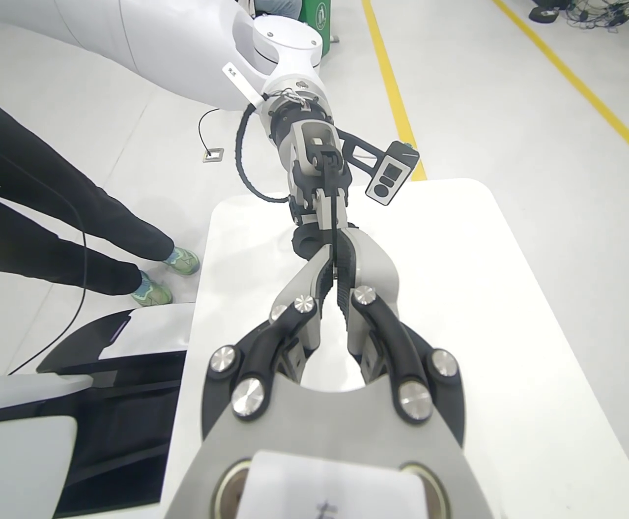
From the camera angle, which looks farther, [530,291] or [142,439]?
[142,439]

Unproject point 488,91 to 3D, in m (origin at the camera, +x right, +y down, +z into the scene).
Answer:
(1.234, -1.200, 1.739)

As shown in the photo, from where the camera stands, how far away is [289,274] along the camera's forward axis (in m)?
0.399

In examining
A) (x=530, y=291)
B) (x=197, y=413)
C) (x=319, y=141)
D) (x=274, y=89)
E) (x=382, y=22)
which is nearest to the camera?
(x=319, y=141)

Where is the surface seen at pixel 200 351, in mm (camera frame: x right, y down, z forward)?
(-209, 170, 342)

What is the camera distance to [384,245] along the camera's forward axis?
0.427 metres

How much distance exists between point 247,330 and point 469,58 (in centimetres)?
272.0

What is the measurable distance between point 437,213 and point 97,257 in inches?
45.92

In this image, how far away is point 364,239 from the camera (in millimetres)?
111

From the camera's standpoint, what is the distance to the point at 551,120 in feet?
5.218

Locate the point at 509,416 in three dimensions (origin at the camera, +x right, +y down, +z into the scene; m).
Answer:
(0.248, 0.244, 0.307)

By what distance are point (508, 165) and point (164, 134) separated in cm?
237.4

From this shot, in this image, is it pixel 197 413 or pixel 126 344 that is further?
pixel 126 344

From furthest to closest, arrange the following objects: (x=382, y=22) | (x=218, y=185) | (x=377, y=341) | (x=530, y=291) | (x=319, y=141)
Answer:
(x=382, y=22)
(x=218, y=185)
(x=530, y=291)
(x=319, y=141)
(x=377, y=341)

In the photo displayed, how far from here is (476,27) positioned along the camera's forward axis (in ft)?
7.099

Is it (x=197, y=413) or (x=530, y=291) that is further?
(x=530, y=291)

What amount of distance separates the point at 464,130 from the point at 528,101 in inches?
25.48

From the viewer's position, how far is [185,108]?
5.561 feet

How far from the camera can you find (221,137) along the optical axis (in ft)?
5.121

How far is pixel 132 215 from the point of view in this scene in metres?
0.877

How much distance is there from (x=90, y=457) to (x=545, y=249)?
183.6cm

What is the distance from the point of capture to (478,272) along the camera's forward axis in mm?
401

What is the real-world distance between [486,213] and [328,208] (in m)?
0.437
